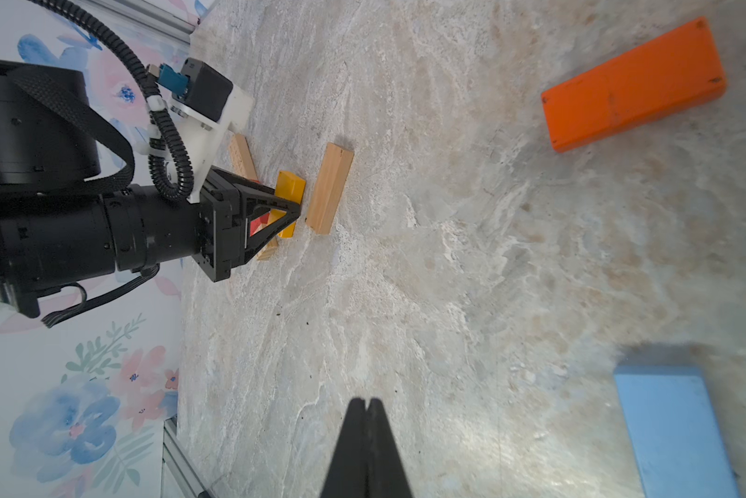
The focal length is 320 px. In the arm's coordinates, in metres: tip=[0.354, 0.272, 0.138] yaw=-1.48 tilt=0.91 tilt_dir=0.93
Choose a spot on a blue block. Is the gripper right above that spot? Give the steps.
Blue block: at (675, 442)
Where the gripper would land: (517, 345)
Error right in the image: about 0.066 m
Error up in the image: about -0.024 m
Image right, in the arm's axes = (cos(yaw), sin(yaw)) = (cos(-1.48), sin(-1.48)) = (0.091, -0.996)
Image up, in the arm's axes = (-sin(yaw), cos(yaw)) = (0.996, 0.091)
Move = error right * image right + error up * image up = 0.066 * (0.091, -0.996) + (-0.024) * (0.996, 0.091) = (-0.018, -0.068) m
Goal = tip + move = (0.354, 0.272) + (-0.018, -0.068) = (0.336, 0.204) m
Length of the move = sqrt((-0.018)^2 + (-0.068)^2) = 0.070 m
Lined up (within 0.02 m)? 0.070 >= 0.02, so no
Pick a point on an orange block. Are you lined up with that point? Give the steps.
Orange block: at (631, 84)
Where the gripper would land: (517, 345)
Error right in the image: about 0.060 m
Error up in the image: about 0.120 m
Image right, in the arm's axes = (cos(yaw), sin(yaw)) = (cos(-1.48), sin(-1.48)) = (0.091, -0.996)
Image up, in the arm's axes = (-sin(yaw), cos(yaw)) = (0.996, 0.091)
Move = error right * image right + error up * image up = 0.060 * (0.091, -0.996) + 0.120 * (0.996, 0.091) = (0.125, -0.049) m
Goal = tip + move = (0.354, 0.272) + (0.125, -0.049) = (0.479, 0.223) m
Length of the move = sqrt(0.125^2 + (-0.049)^2) = 0.134 m
Lined up (within 0.02 m)? 0.134 >= 0.02, so no
